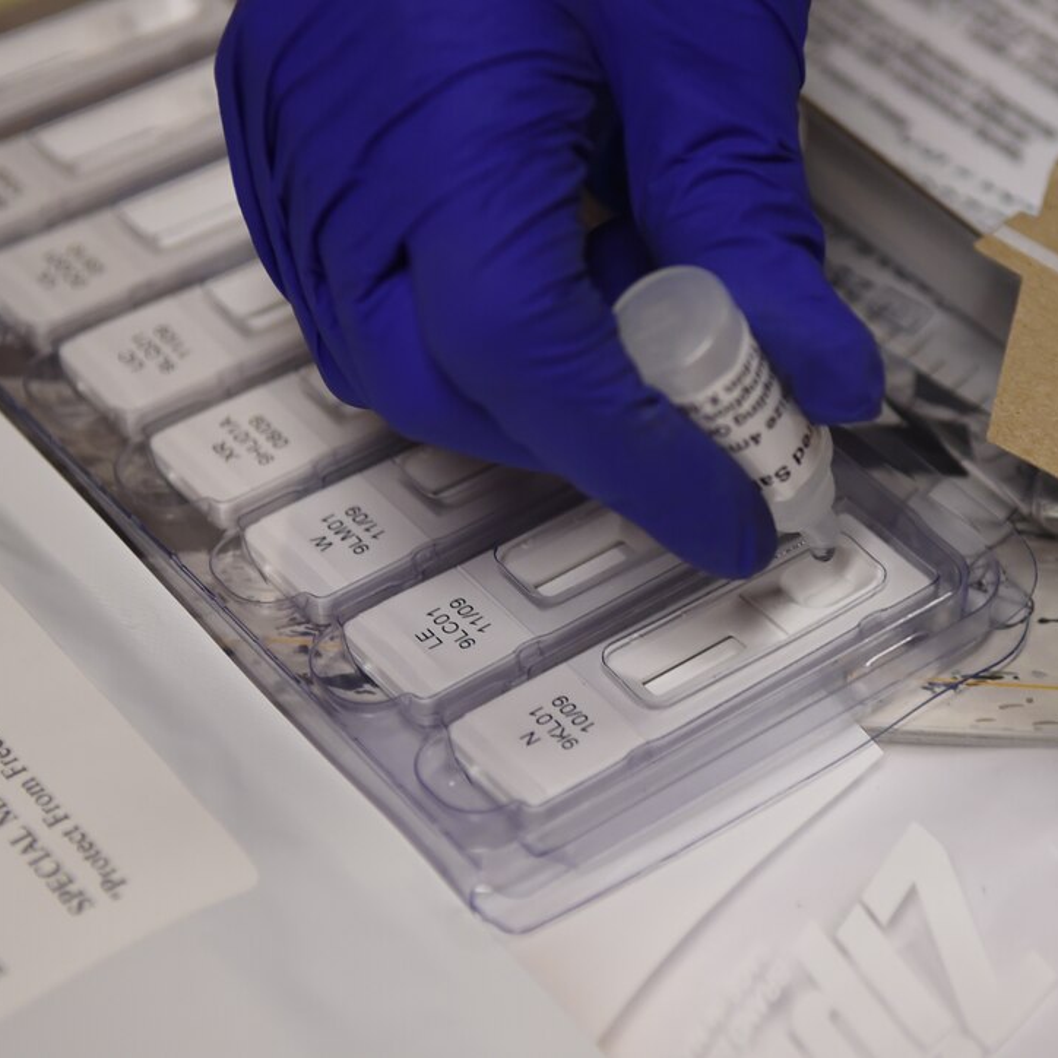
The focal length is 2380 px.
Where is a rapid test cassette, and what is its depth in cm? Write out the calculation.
Location: (678, 670)
Endpoints: (468, 770), (908, 560)
Span in pixels = sqrt((908 - 468)^2 + (770 - 560)^2) = 488 px
Physical span ≈ 6.4 cm
Distance = focal length * physical span / span in pixels = 2380 * 6.4 / 488 = 31.2 cm
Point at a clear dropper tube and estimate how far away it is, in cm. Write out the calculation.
Location: (731, 393)
Endpoints: (645, 279), (836, 550)
Span in pixels = sqrt((836 - 645)^2 + (550 - 279)^2) = 332 px
Physical span ≈ 3.9 cm
Distance = focal length * physical span / span in pixels = 2380 * 3.9 / 332 = 28.0 cm
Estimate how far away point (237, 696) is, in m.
0.311
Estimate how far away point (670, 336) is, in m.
0.280
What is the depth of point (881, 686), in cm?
31.7
